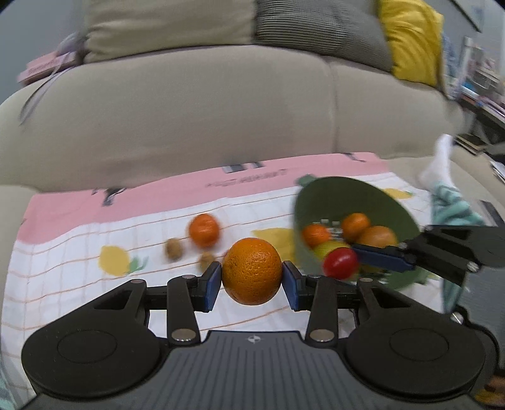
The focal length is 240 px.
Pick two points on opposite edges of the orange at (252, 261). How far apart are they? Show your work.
Real size ~ 4.2 cm
Endpoints: (252, 237), (252, 305)
Apparent size = 305 - 237 = 68 px
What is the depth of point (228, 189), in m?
0.439
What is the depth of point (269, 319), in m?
0.254
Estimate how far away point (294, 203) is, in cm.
28.4
